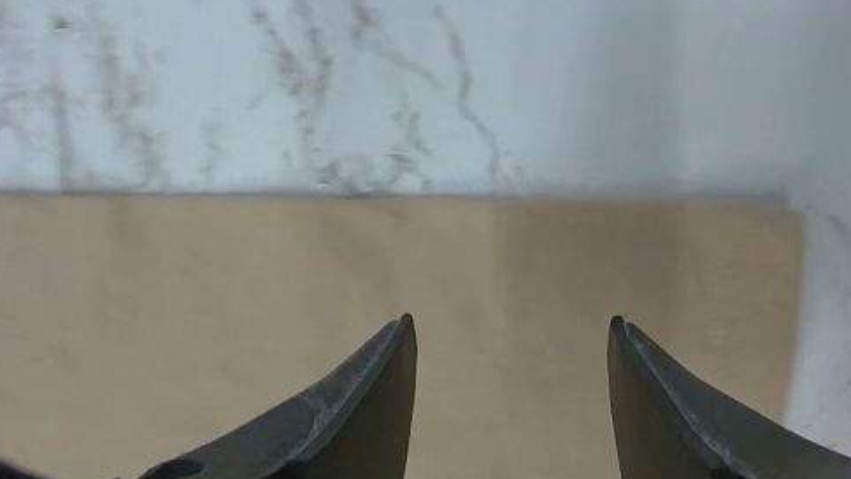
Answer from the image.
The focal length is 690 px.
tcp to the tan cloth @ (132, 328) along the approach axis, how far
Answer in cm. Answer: 3.3
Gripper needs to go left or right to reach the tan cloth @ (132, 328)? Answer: left
